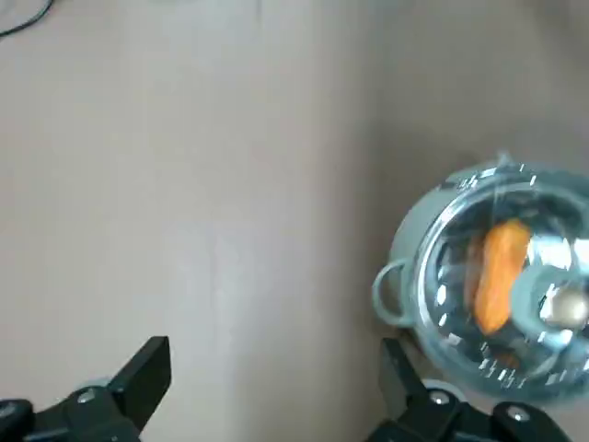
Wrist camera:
Check whether the lid sits less than 0.14 metres away from the jaw tips.
No.
